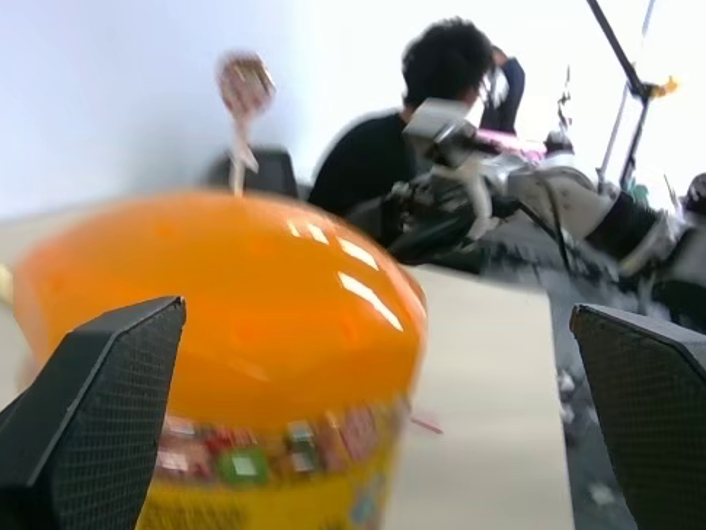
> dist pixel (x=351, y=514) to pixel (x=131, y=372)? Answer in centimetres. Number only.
12.3
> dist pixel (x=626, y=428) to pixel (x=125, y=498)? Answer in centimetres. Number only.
7.0
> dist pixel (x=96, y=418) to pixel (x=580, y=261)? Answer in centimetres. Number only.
47.8
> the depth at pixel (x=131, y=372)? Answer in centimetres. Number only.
7.6
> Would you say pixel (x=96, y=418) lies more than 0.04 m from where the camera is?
yes
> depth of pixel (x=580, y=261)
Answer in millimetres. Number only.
488
